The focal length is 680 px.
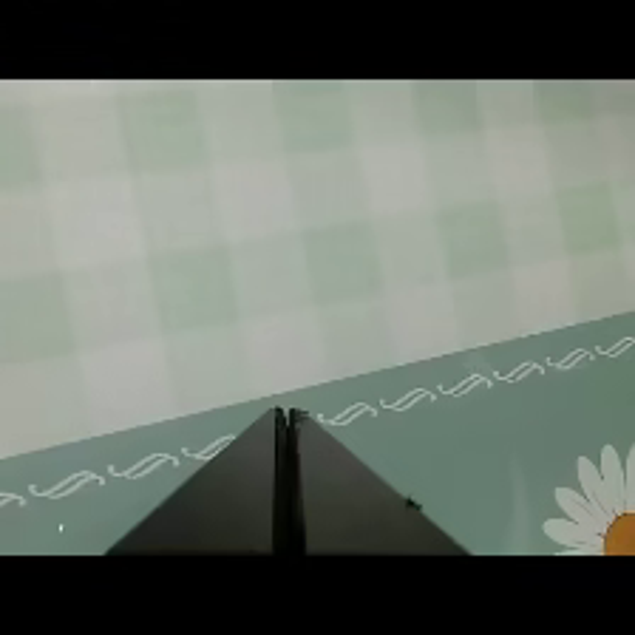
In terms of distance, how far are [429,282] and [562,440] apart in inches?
4.72

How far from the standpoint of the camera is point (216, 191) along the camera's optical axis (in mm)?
334

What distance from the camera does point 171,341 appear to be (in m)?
0.33

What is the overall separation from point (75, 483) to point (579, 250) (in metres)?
0.30

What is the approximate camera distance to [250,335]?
0.34m

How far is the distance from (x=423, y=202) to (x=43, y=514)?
0.803ft

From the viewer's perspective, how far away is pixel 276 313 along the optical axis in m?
0.34

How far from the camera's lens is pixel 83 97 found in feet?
1.04

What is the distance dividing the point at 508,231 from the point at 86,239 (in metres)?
0.23

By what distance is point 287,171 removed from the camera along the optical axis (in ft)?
1.13

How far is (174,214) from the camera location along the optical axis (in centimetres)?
32.8

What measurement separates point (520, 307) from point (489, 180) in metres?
0.07

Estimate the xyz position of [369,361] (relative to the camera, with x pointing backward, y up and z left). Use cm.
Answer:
(-35.5, -1.7, -3.8)

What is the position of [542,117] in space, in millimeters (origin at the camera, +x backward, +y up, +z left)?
(-391, 121, -142)

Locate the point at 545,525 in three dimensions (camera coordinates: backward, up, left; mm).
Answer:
(-377, -110, -138)

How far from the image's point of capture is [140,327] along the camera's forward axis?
0.32m

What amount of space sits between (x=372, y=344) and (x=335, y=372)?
0.03 m

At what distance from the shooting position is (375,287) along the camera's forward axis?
357 millimetres
